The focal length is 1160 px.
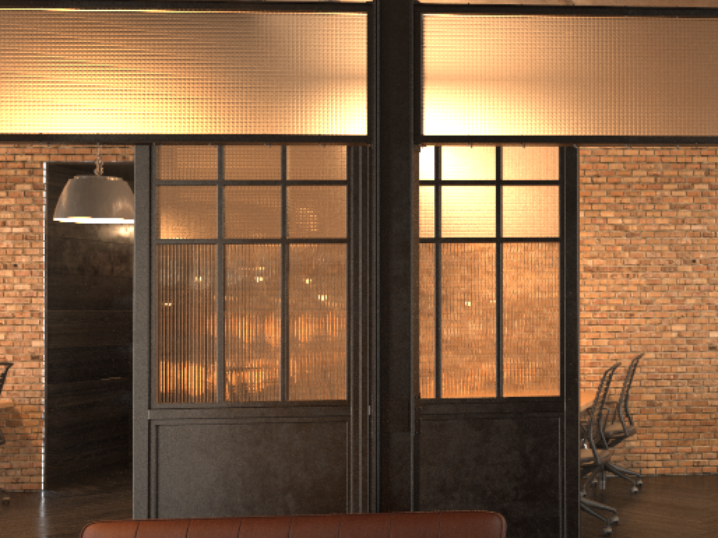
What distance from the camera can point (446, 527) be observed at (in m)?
4.61

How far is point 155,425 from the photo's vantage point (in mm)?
6863

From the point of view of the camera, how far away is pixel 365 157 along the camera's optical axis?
658 cm

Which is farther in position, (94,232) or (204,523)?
(94,232)

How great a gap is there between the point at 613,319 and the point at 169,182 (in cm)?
422

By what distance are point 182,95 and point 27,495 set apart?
603 cm

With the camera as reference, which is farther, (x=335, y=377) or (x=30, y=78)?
(x=335, y=377)

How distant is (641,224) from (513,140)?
15.8 ft

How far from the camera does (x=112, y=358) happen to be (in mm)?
12140

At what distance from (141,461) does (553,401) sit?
2056 millimetres

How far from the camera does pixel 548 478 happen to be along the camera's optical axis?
6.25 meters

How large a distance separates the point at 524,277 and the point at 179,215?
1753 mm

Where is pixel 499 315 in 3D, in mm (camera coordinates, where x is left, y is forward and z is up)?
(-678, 6346, -239)

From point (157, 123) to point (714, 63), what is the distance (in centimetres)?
237

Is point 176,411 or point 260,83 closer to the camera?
point 260,83

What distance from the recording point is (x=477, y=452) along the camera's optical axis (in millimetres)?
6369

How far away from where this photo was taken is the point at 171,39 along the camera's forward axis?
576 centimetres

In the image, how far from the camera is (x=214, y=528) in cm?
487

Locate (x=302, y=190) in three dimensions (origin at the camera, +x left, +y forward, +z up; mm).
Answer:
(262, 6694, 404)

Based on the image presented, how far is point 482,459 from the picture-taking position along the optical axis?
6361 millimetres

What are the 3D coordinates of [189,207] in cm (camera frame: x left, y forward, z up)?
(79, 686, 31)

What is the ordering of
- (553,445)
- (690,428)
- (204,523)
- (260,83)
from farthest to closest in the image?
1. (690,428)
2. (553,445)
3. (260,83)
4. (204,523)

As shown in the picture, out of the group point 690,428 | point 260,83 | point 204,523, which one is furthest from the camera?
point 690,428
